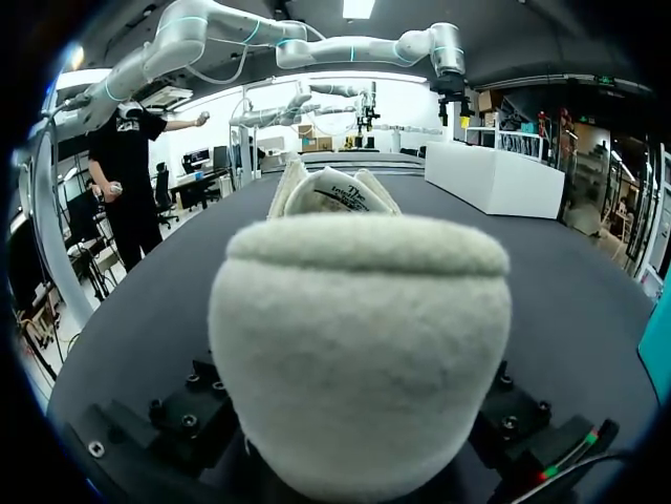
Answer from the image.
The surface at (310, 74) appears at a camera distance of 3.24 m.
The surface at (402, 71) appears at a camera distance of 3.22 m.
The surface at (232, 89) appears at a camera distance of 3.19 m.
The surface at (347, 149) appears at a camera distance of 3.38 m.
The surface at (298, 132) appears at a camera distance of 3.46 m.
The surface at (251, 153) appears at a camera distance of 1.79 m.
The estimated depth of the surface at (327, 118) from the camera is 3.23 m.
